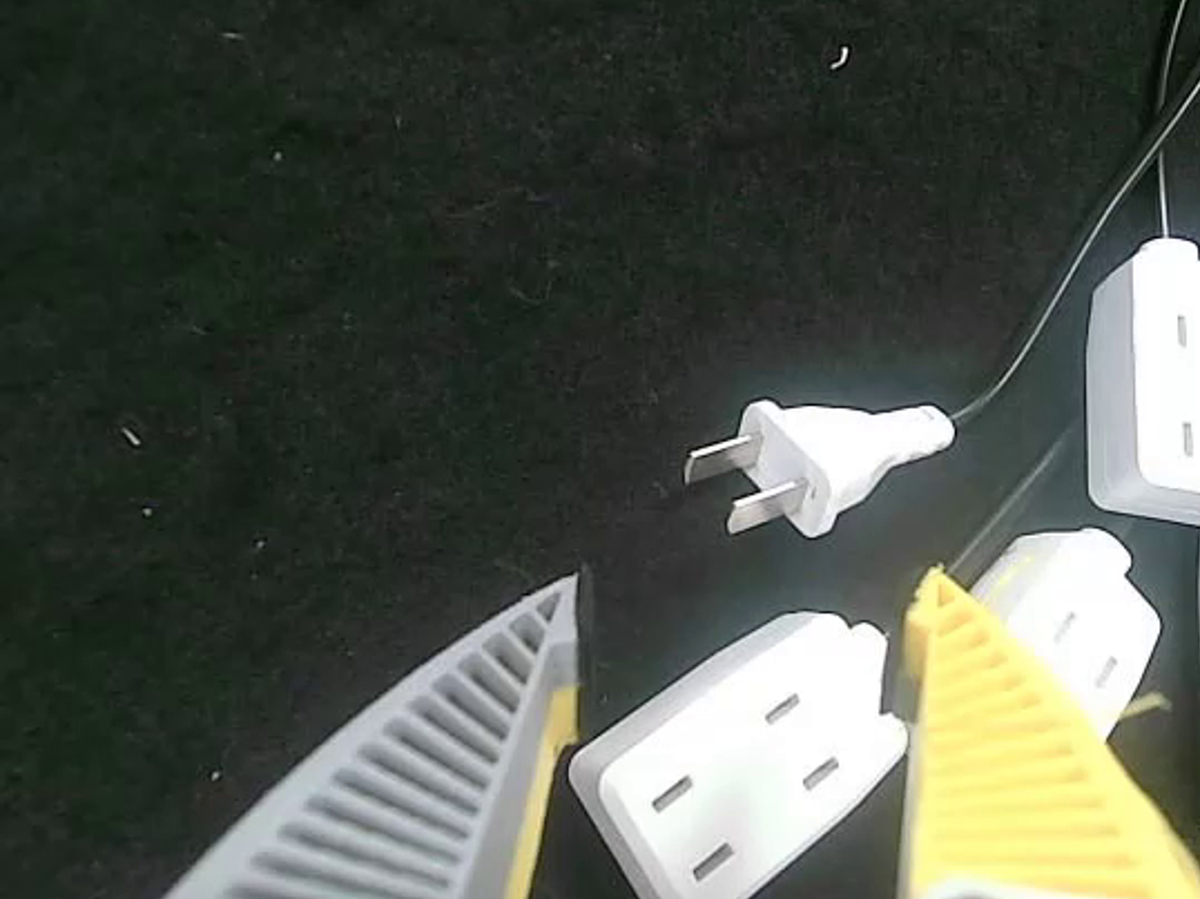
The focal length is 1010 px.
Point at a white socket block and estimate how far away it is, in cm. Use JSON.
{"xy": [737, 779], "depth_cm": 14.6}
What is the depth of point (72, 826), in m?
0.135
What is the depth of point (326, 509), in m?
0.149
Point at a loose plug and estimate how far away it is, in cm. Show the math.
Position in the image: (815, 451)
Edge pixels: (815, 536), (820, 407)
Apparent size = sqrt((820 - 815)^2 + (536 - 407)^2) = 129 px
Actual size: about 2.1 cm
Distance = focal length * actual size / apparent size = 1010 * 2.1 / 129 = 16.4 cm
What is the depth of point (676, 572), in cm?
16.6
